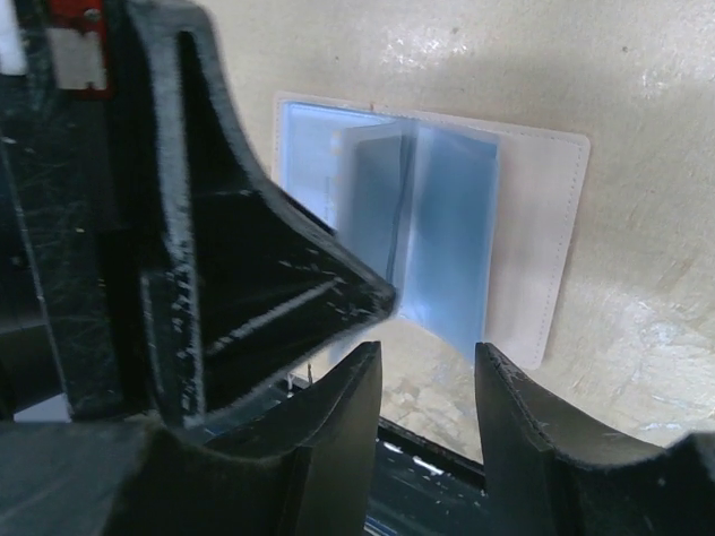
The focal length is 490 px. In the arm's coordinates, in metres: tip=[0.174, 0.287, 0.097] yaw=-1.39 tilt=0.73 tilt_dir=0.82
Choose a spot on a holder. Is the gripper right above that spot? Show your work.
Holder: pixel (537, 231)
Where the gripper would land: (515, 289)
Offset right in the image ≈ 0.008 m
Offset up in the image ≈ 0.027 m
Image right, in the arm's axes = (cos(yaw), sin(yaw)) = (cos(-1.39), sin(-1.39)) = (0.180, -0.984)
Image up, in the arm's axes = (-sin(yaw), cos(yaw)) = (0.984, 0.180)
Move = offset right × image right + offset up × image up = 0.008 × (0.180, -0.984) + 0.027 × (0.984, 0.180) = (0.028, -0.003) m
Goal = tip + move = (0.174, 0.287) + (0.028, -0.003) = (0.202, 0.284) m
Distance to move = √(0.028² + (-0.003)²) = 0.028 m
Lined up (within 0.02 m)? 0.028 ≥ 0.02, so no
